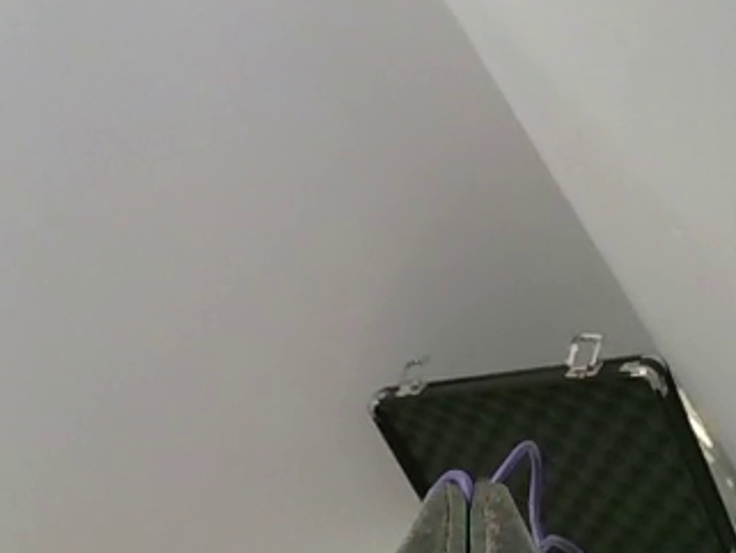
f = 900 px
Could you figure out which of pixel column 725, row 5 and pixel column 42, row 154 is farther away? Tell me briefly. Pixel column 42, row 154 sits farther back.
